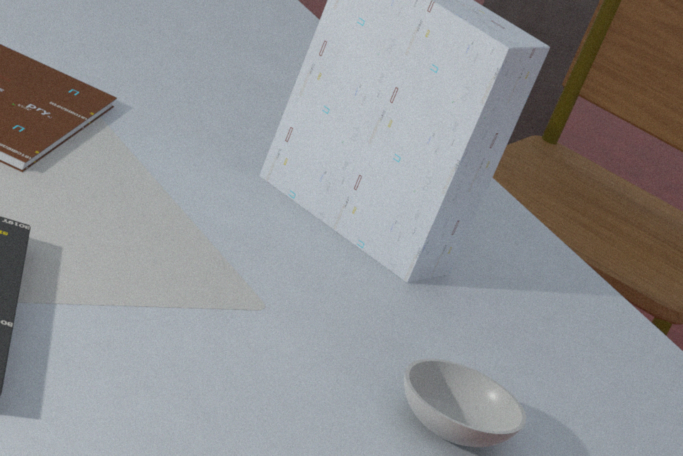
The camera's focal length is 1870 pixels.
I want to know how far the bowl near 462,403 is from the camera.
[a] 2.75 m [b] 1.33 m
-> [b]
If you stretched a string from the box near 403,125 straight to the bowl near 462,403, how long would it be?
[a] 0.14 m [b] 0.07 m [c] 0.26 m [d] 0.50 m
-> [c]
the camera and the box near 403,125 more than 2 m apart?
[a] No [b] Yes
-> [a]
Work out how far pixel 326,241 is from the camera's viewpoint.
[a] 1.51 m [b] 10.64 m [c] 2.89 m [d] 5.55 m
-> [a]
